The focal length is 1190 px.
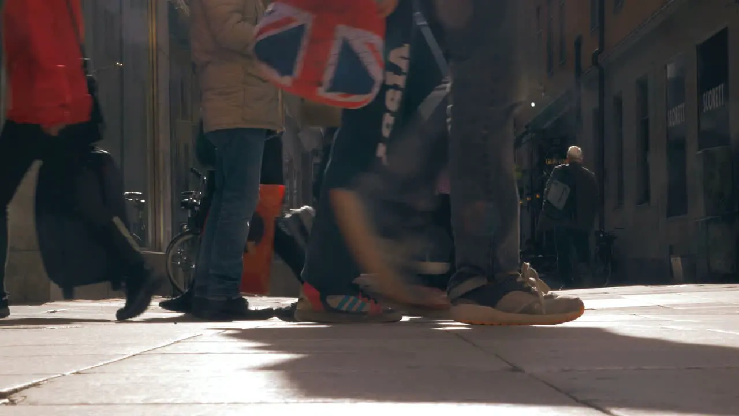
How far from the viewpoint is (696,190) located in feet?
50.5

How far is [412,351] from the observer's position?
286cm

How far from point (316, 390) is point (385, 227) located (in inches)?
78.8

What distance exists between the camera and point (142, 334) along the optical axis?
12.1 ft

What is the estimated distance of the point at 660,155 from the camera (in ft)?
57.5

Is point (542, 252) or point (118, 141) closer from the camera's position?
point (118, 141)

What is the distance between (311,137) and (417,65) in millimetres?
8728

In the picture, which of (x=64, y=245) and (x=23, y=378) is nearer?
(x=23, y=378)

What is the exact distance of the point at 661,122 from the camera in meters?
17.5

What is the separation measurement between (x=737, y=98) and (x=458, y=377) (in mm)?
11791

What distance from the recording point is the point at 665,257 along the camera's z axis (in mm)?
17078

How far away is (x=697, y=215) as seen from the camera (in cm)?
1524

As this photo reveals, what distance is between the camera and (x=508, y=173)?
12.5 ft

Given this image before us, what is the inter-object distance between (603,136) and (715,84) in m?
7.03

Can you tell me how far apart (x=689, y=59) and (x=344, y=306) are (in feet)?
42.2

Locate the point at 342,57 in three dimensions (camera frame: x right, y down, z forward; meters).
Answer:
(-0.09, -0.51, 4.01)

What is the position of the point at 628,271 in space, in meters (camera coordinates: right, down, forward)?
(4.18, 1.02, 19.20)

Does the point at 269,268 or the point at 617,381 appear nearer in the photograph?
the point at 617,381

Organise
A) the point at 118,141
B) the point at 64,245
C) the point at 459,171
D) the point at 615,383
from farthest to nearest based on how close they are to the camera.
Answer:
the point at 118,141
the point at 64,245
the point at 459,171
the point at 615,383

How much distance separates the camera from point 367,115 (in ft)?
13.5

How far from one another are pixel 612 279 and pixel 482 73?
52.5ft

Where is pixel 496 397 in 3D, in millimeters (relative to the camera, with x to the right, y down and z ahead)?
(214, 318, 2004)

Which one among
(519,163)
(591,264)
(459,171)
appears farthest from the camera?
(519,163)
